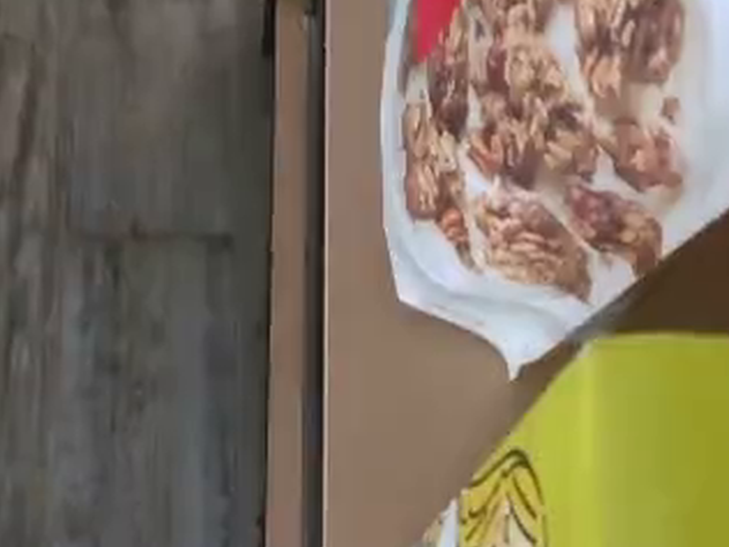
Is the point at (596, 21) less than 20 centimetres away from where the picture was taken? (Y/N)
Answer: N
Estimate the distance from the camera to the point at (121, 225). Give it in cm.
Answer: 113.7 centimetres
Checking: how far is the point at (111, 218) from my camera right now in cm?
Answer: 113.9 centimetres
